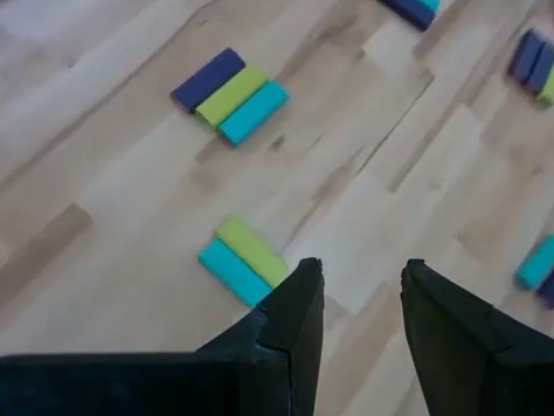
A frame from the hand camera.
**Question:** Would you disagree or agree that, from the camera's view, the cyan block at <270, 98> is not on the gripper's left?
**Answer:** disagree

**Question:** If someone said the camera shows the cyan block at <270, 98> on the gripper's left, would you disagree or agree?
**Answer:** agree

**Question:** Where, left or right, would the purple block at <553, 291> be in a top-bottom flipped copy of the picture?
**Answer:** right

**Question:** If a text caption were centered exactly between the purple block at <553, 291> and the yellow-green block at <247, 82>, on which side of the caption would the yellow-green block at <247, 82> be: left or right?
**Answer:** left

